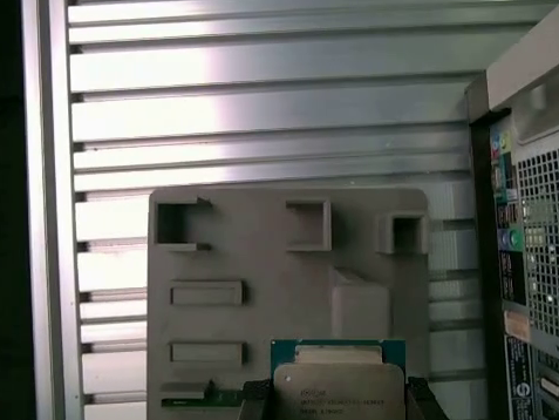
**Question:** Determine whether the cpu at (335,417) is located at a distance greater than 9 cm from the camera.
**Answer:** yes

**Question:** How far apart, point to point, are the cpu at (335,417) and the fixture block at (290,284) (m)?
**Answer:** 0.214 m

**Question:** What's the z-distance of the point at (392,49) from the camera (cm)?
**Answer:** 37.2 cm

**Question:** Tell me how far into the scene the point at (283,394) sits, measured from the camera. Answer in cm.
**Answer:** 14.9 cm

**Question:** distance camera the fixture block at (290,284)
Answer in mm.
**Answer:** 361 mm

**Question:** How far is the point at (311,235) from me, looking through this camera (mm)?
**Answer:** 361 mm

